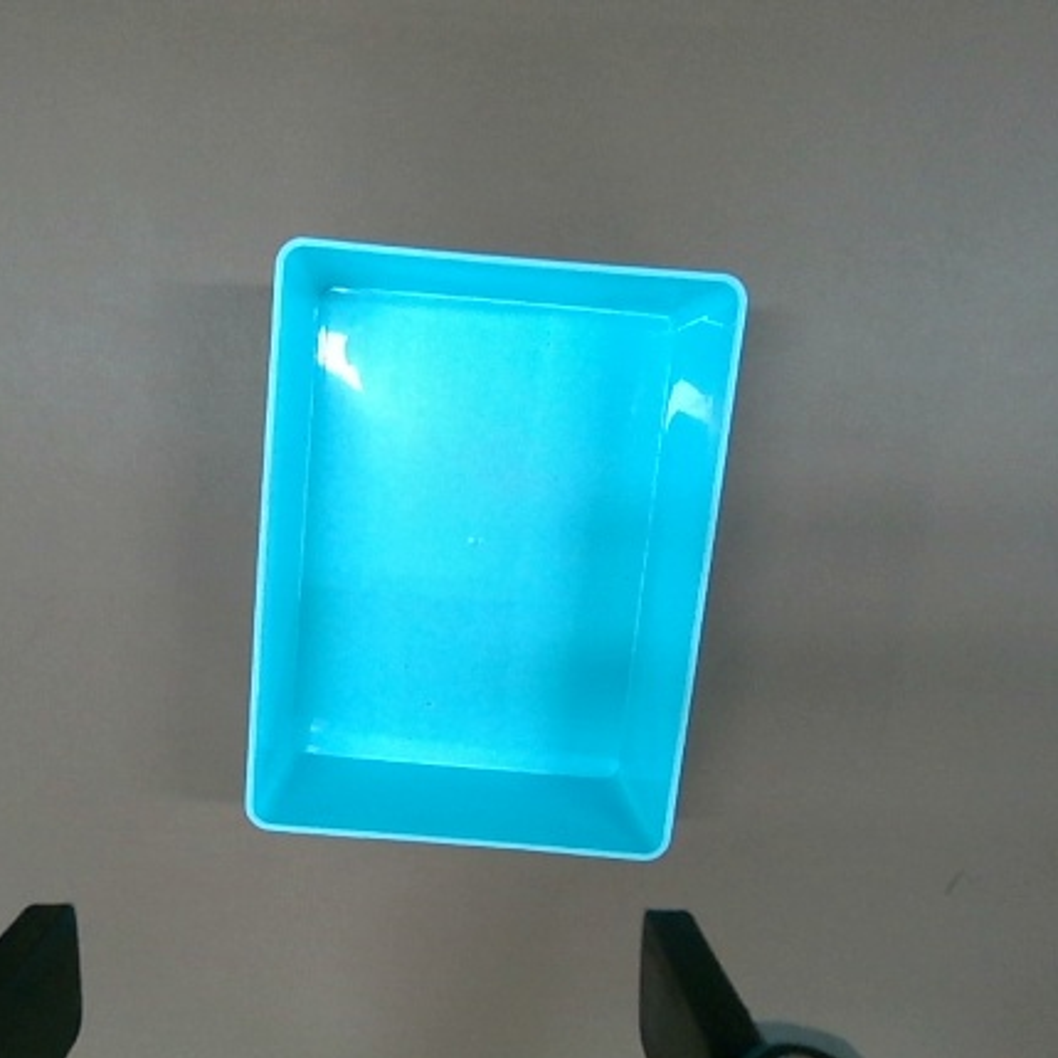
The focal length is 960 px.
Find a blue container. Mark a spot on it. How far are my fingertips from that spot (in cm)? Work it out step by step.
Where the fingertips would meet: pixel (359, 963), depth ≈ 16.4 cm
Blue container: pixel (474, 565), depth ≈ 61.3 cm
Forward = object depth - fingertip depth = 61.3 - 16.4 = 44.9 cm
Right of the fingertips ≈ 4.6 cm
Down from the fingertips ≈ -8.6 cm
Straight-line distance = √(forward² + right² + down²) = √(44.9² + 4.6² + (-8.6)²) = 45.9 cm
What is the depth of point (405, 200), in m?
0.573
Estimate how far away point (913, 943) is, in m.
0.661
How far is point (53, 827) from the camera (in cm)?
64.6
